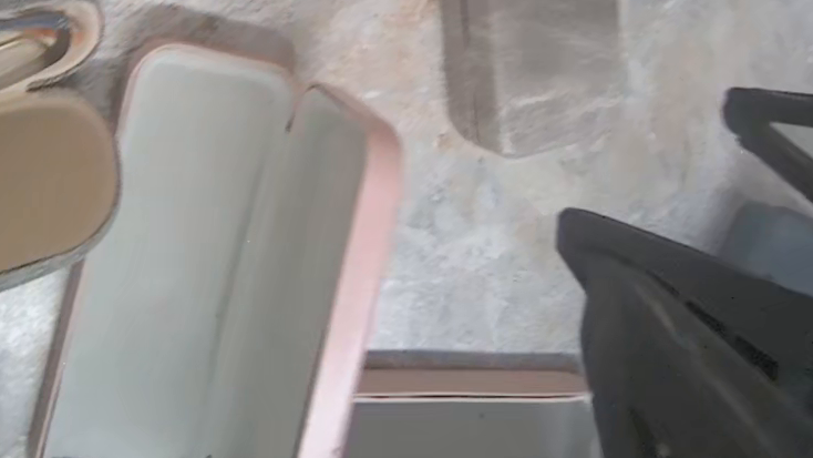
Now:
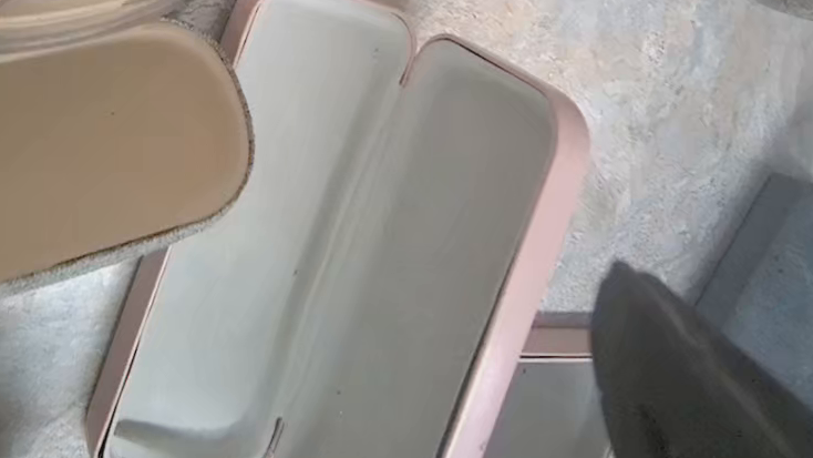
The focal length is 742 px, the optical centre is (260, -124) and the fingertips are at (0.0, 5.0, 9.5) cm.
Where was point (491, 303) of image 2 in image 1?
[326, 319]
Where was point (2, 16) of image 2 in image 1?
out of view
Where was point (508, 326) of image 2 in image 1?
[344, 339]
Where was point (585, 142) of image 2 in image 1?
[400, 164]
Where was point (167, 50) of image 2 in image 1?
[56, 114]
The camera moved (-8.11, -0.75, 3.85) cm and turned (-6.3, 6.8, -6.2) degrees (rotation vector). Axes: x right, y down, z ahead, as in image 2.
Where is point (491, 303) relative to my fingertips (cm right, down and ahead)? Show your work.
In image 1: (326, 319)
Lens distortion: small
Corrected for the turn = (326, 319) rotated by (6.3, -6.8, 6.2) degrees = (195, 214)
Shift in x = 195 - 491 = -296 px
Pixels from centre = 195 - 260 = -65 px
Depth = (focal length · move right - pixels from centre · move ahead) / shift = (742 · (-8.11) - (-65) · 3.85) / (-296) = (-6017.62 - (-250.25)) / (-296) = -5767.37 / (-296) = 19.5 cm
Right of the camera ≈ 6.1 cm
Down from the camera ≈ 10.5 cm
Offset = (right, down, depth) - fingertips = (6.1, 10.5, 19.5) - (0.0, 5.0, 9.5) = (6.1, 5.5, 10.0) cm
Would the fingertips close on that exact spot? no
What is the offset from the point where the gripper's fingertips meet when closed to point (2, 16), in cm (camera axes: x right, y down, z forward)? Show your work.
In image 1: out of view, so can't triangulate
Depth ≈ 18.6 cm
Right of the camera ≈ -6.4 cm
Down from the camera ≈ 3.2 cm
Offset = (right, down, depth) - fingertips = (-6.4, 3.2, 18.6) - (0.0, 5.0, 9.5) = (-6.4, -1.8, 9.1) cm
Would the fingertips close on that exact spot? no
